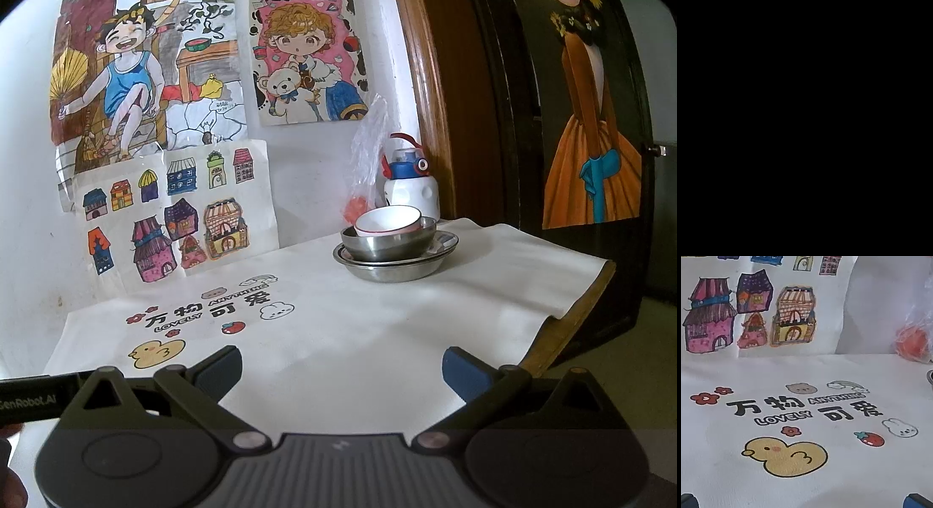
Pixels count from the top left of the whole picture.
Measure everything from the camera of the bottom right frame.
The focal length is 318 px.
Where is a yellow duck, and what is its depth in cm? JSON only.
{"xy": [784, 456], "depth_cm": 26.8}
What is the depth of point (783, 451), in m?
0.274
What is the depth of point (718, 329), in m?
0.449
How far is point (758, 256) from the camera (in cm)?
42.0
